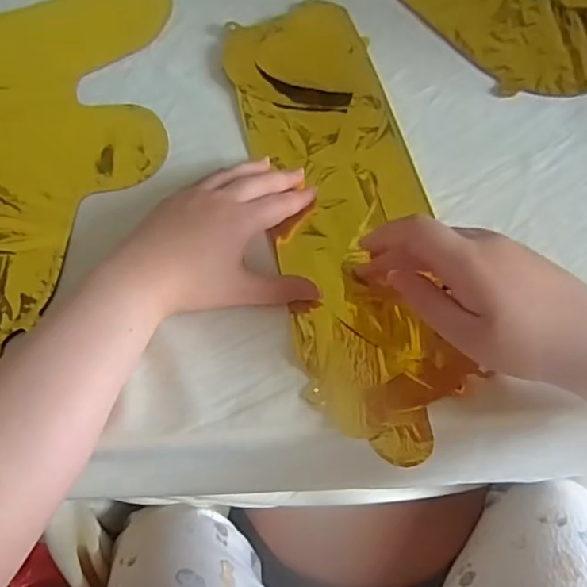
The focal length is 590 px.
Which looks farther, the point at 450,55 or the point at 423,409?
the point at 450,55

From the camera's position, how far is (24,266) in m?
0.428

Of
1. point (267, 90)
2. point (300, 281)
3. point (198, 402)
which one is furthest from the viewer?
point (267, 90)

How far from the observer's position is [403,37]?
57.3 centimetres

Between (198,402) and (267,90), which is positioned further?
(267,90)

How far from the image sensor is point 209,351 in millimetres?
404

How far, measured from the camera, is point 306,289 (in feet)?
1.372

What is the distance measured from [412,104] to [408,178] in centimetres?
9.1

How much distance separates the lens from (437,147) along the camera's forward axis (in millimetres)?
509

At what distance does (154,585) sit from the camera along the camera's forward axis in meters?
0.504

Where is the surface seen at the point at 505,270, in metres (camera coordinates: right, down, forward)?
(0.113, -0.010, 0.341)

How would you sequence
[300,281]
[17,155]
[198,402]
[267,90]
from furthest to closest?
[267,90] → [17,155] → [300,281] → [198,402]

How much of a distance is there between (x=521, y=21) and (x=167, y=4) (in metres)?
0.331

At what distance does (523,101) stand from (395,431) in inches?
12.67

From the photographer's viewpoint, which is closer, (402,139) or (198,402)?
(198,402)

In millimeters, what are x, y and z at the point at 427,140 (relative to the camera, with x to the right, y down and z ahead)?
(105, -121, 512)

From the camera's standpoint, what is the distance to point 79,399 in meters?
0.335

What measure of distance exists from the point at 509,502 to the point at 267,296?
14.73 inches

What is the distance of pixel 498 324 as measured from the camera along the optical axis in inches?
13.06

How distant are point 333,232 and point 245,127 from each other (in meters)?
0.131

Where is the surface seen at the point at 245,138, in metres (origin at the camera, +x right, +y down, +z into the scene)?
(-0.045, -0.127, 0.510)

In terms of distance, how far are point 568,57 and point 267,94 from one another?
263 mm

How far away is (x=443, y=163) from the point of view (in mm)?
501
